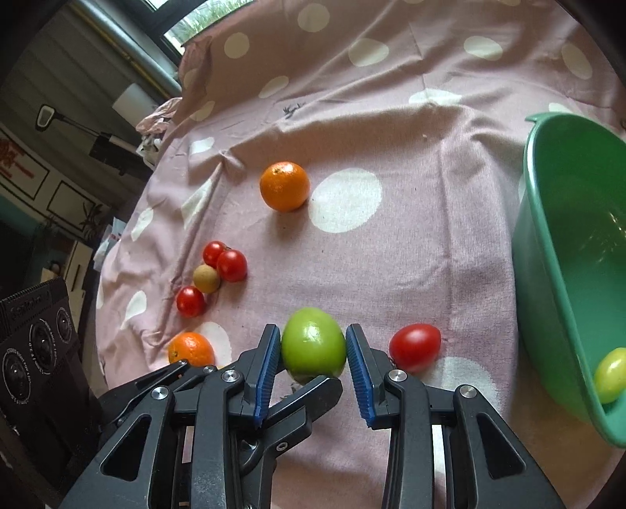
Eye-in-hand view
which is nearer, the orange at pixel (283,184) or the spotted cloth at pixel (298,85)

The orange, I think.

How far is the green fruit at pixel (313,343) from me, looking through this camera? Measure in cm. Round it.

10 cm.

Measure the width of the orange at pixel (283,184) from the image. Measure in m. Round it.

roughly 0.04 m

